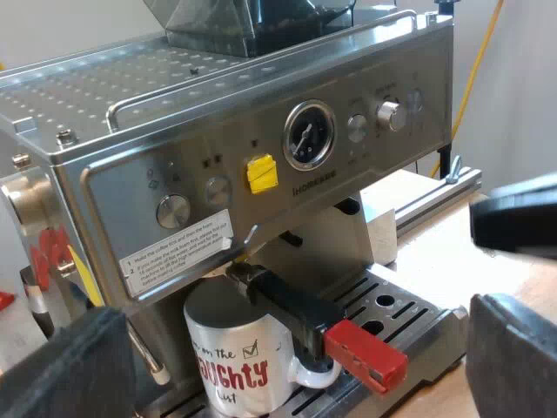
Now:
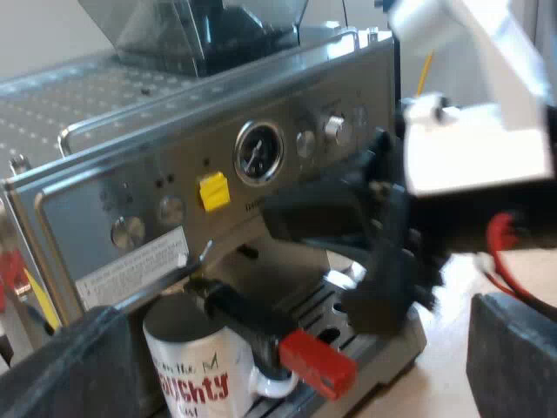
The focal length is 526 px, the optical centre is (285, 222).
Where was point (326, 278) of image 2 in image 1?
[369, 270]
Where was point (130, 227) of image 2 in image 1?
[175, 207]
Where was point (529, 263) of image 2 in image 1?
out of view
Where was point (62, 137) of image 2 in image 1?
[110, 111]
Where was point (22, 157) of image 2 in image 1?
[69, 131]
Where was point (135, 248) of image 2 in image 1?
[180, 229]
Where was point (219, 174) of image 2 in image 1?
[268, 156]
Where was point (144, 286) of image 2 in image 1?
[188, 268]
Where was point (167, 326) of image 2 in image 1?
[208, 311]
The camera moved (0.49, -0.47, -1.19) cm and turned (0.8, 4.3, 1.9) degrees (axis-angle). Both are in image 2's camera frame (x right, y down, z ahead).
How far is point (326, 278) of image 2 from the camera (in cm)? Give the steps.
Match in image 1: (369, 270)
Lens distortion: small
Corrected for the turn = (369, 270) rotated by (-0.8, -4.3, -1.9) degrees = (331, 275)
Parallax in x = 331 - 326 = 5 px, too small to triangulate
Depth ≈ 61.0 cm
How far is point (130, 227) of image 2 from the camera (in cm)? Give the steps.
Match in image 1: (175, 207)
Lens distortion: small
Corrected for the turn = (175, 207) rotated by (-0.8, -4.3, -1.9) degrees = (133, 219)
Parallax in y = 219 - 227 = -8 px, too small to triangulate
Depth ≈ 29.9 cm
